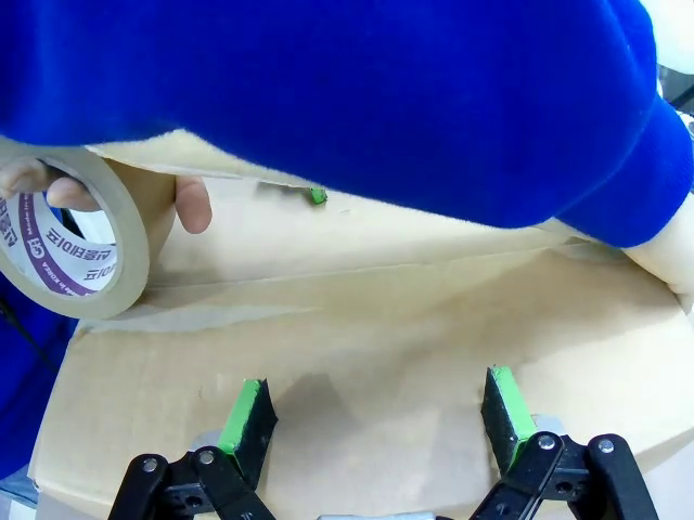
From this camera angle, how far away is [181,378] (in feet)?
0.54

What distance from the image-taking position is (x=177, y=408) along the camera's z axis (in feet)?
0.48

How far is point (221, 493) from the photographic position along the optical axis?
8.2cm

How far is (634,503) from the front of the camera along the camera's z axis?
67 millimetres

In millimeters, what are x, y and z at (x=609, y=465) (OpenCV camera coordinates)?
(70, 53, 78)

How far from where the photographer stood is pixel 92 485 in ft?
0.42

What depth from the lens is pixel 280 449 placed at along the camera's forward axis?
0.465 feet

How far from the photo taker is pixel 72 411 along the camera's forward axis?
0.492 ft

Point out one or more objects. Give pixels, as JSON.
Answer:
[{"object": "tape roll", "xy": [128, 233]}]

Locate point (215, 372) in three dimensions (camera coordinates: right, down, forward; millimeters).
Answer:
(-64, 52, 180)

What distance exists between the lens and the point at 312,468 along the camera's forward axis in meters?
0.14

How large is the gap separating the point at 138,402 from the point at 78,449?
39 mm

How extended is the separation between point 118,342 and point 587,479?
229mm

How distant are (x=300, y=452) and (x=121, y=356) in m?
0.10
